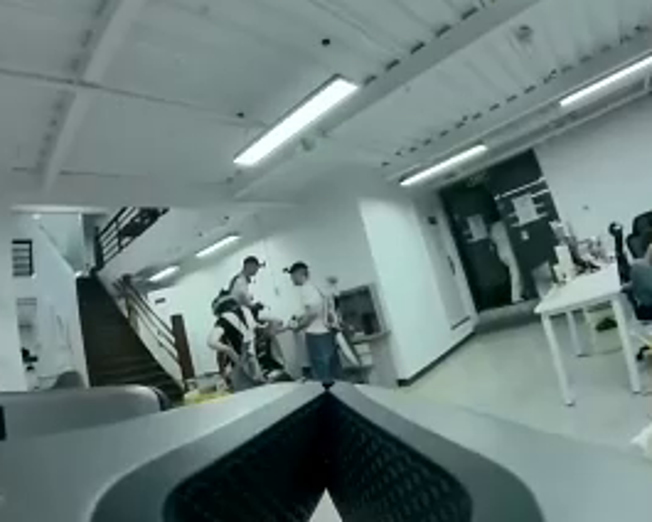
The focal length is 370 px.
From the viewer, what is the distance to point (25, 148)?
95.66 inches

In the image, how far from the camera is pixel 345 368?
4.31 meters

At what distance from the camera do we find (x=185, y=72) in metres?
2.21

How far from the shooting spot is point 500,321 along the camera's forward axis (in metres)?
5.58

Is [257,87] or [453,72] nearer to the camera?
[257,87]

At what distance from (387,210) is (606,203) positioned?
3.13 metres

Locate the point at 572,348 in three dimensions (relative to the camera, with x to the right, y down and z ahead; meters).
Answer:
(2.532, 0.975, 3.470)

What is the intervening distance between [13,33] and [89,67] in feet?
1.58

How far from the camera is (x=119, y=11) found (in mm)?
1351

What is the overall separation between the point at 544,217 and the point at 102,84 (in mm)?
5553

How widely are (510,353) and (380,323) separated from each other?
160.8 centimetres

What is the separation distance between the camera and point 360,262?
461.8 centimetres

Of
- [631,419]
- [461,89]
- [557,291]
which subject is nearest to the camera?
[631,419]

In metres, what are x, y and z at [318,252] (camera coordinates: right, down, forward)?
(-0.099, -0.113, 4.996)

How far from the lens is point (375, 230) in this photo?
4.70 meters

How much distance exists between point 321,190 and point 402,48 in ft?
8.65

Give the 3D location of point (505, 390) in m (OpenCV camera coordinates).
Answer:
(1.605, 1.205, 3.161)

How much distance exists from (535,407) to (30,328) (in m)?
6.96

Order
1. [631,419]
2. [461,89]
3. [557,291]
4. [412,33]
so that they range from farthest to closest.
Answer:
1. [461,89]
2. [557,291]
3. [412,33]
4. [631,419]

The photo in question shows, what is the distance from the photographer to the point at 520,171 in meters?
5.18

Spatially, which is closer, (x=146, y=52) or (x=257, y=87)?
(x=146, y=52)

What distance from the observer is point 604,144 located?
435.8cm

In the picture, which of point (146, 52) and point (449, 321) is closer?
point (146, 52)
